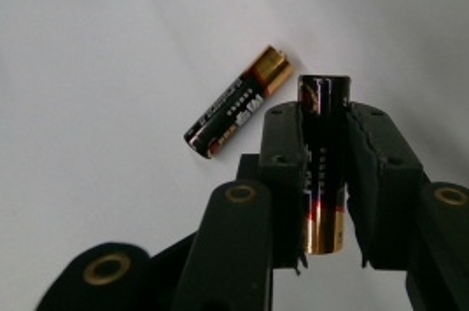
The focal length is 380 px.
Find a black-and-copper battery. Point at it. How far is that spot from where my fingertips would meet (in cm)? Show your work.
Where the fingertips would meet: pixel (315, 127), depth: about 11.2 cm
Black-and-copper battery: pixel (226, 116), depth: about 14.2 cm
Ahead = object depth - fingertip depth = 14.2 - 11.2 = 3.0 cm
Right of the fingertips: about -3.1 cm
Down from the fingertips: about -0.2 cm
Distance = sqrt(ahead^2 + right^2 + down^2) = sqrt(3.0^2 + (-3.1)^2 + (-0.2)^2) = 4.3 cm
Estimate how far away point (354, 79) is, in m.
0.150
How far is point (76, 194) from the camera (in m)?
0.165
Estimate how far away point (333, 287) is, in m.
0.134
